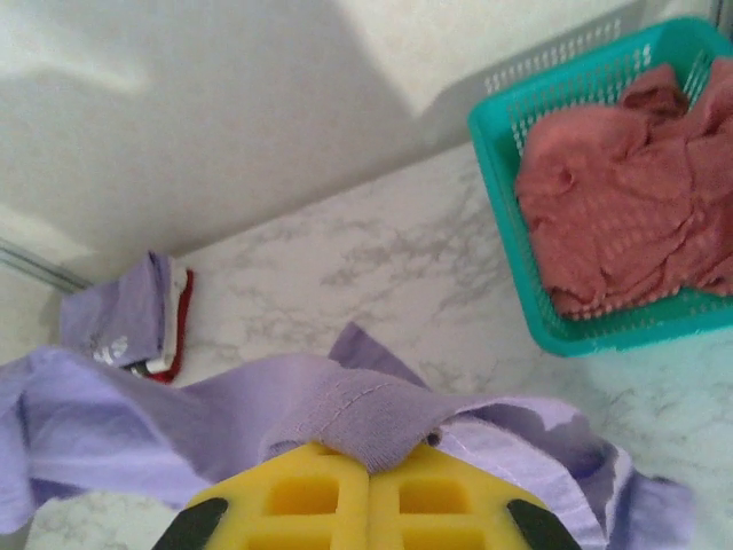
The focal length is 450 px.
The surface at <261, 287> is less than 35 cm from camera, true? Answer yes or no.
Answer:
No
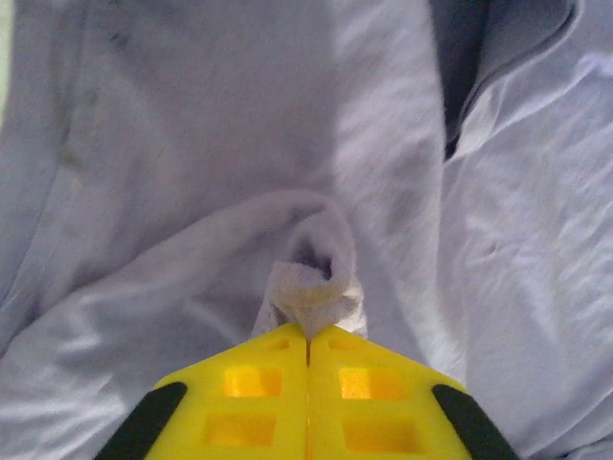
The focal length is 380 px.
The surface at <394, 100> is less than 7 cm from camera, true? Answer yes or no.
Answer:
No
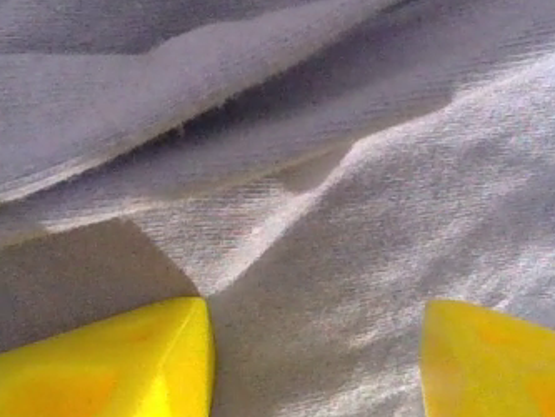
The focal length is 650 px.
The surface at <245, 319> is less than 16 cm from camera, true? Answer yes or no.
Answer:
Yes
